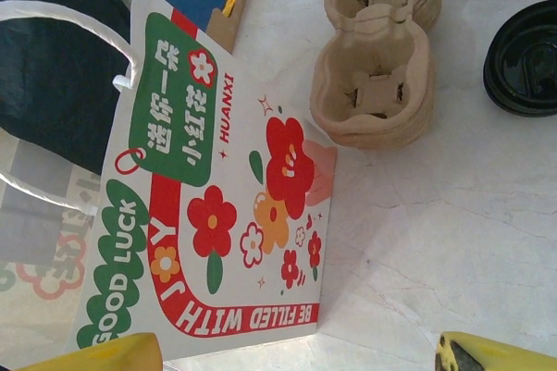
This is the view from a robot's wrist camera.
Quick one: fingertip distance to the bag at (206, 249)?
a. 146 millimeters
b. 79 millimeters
a
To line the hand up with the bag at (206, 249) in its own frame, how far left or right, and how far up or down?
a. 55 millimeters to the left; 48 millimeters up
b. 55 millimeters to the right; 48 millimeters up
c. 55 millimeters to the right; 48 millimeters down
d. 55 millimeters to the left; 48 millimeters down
d
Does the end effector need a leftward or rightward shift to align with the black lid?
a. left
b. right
b
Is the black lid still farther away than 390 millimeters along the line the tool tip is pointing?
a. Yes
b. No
b
